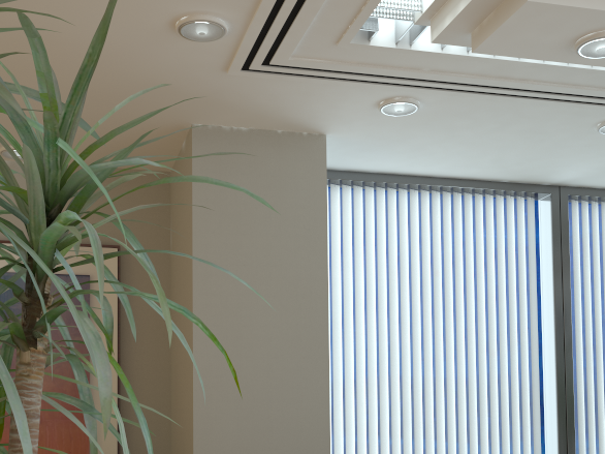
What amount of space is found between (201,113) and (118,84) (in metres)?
0.56

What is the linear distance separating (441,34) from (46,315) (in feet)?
10.3

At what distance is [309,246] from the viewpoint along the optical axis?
533 cm

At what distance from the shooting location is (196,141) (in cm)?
530

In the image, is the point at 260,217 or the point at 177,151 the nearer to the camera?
the point at 260,217

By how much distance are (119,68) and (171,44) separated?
38 cm

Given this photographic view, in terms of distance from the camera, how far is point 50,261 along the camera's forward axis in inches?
46.1

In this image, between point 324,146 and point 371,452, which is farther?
point 371,452

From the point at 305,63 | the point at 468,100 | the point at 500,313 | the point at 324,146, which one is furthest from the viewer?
the point at 500,313

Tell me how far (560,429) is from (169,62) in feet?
12.1

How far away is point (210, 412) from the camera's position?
195 inches

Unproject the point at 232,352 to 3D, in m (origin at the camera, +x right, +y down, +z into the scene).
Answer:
(-0.39, 0.70, 5.07)

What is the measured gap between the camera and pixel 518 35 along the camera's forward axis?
385 centimetres

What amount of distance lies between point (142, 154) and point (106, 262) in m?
0.72

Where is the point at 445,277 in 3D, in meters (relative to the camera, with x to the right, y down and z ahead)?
(0.99, 0.35, 6.35)

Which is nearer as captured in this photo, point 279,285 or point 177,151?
point 279,285

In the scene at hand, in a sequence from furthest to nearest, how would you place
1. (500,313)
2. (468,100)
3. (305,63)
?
(500,313) > (468,100) > (305,63)

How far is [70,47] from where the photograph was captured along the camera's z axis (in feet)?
14.2

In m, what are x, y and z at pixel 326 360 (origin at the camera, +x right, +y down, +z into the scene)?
(0.14, 0.76, 5.21)

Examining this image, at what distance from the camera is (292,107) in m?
5.09

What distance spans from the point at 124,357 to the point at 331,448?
1.49 m

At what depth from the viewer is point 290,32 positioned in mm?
4184

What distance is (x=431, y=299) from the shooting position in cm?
632
